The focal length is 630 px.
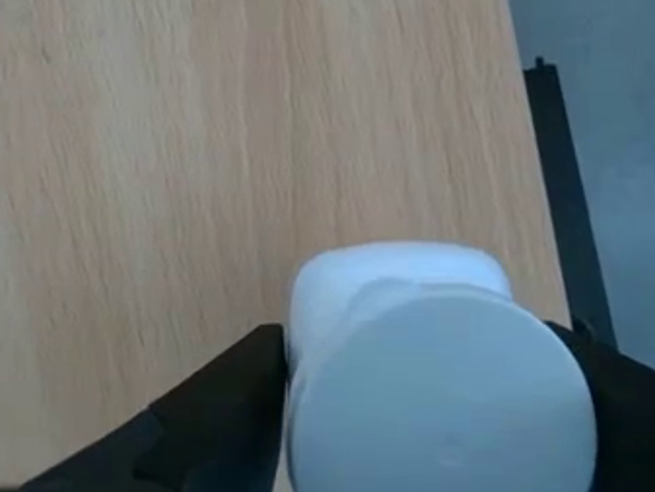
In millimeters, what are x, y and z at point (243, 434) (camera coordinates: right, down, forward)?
(-11, 24, 80)

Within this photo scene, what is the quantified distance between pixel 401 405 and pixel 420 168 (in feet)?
0.310

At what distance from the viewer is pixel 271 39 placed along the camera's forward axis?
154 millimetres

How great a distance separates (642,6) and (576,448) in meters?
1.389

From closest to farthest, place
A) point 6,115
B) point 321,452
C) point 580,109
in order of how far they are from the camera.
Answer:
point 321,452 → point 6,115 → point 580,109

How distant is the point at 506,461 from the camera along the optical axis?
0.076m

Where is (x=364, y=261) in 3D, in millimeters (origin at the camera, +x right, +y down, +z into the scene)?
(6, 3, 103)

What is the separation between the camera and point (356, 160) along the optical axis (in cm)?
15.8

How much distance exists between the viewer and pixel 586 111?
1.196m

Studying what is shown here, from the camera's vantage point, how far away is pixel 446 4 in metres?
0.161

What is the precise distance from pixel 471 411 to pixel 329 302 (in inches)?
1.13

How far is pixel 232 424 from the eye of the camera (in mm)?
74

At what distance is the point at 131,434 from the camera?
0.068 metres

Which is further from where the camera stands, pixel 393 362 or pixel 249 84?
pixel 249 84

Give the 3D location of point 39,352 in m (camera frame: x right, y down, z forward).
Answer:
(-0.066, 0.025, 0.145)

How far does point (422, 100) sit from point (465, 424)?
103mm

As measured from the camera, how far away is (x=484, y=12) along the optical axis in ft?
0.533

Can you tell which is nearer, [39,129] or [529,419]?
[529,419]

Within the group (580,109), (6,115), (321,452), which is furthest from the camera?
(580,109)

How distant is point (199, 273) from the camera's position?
0.152 metres

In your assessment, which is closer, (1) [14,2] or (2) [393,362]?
(2) [393,362]

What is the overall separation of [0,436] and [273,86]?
0.103 m
